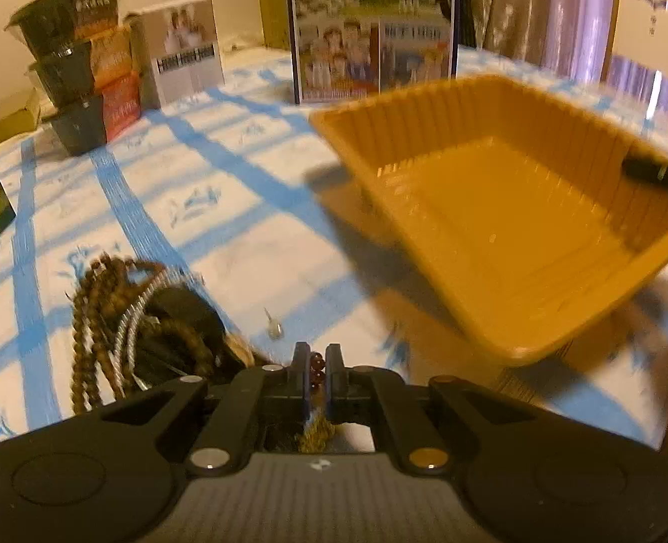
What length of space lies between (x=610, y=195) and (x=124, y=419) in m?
0.316

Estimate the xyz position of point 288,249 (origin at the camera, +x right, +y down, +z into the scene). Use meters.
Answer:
(-0.032, -0.015, 0.257)

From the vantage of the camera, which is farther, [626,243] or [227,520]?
[626,243]

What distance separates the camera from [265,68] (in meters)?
0.689

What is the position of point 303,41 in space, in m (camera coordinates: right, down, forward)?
(-0.037, -0.304, 0.426)

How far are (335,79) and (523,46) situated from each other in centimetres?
156.2

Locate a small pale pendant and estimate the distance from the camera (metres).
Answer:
[275, 327], 0.208 metres

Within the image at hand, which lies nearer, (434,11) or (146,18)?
(434,11)

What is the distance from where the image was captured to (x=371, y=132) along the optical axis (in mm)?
305

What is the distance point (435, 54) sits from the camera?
0.426 metres

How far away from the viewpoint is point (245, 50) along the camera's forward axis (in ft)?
2.960

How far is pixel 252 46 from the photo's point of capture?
94.6cm

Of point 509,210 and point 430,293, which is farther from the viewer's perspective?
point 509,210

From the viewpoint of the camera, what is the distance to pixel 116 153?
41.0 cm

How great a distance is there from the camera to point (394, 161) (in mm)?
324

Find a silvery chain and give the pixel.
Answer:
(127, 331)

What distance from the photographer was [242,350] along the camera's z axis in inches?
6.36

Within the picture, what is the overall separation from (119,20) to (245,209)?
0.471 meters

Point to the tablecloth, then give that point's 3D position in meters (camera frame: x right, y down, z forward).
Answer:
(240, 222), at (-0.073, -0.038, 0.283)

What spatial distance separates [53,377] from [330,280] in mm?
189
